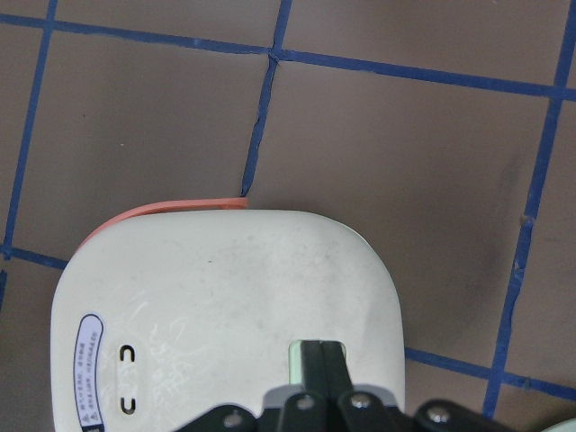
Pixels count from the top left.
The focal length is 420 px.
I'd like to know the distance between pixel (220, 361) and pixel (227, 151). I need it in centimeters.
23.9 cm
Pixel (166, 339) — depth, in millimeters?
197 mm
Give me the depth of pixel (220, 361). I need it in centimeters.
19.3 cm
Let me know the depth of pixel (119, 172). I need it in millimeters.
414 mm
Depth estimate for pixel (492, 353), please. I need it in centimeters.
34.8 cm
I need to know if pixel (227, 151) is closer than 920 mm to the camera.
yes
